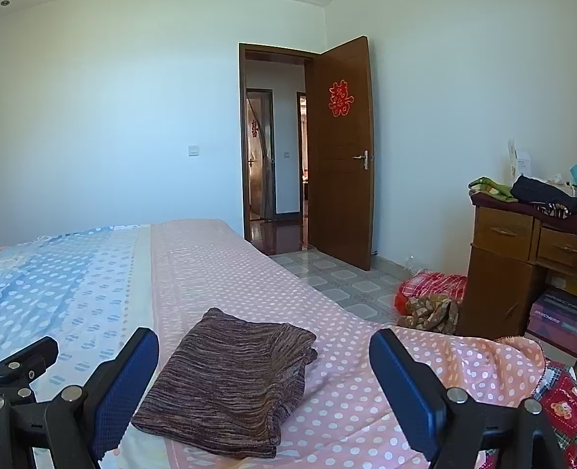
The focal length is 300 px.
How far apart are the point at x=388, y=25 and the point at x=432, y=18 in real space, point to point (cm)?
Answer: 46.6 cm
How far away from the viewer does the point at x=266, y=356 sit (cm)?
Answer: 41.0 cm
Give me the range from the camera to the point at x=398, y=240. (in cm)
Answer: 226.1 cm
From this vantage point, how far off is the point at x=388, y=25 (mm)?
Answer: 1887 mm
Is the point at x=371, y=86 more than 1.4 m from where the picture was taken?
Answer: yes
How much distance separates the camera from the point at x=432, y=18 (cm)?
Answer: 150.5 cm
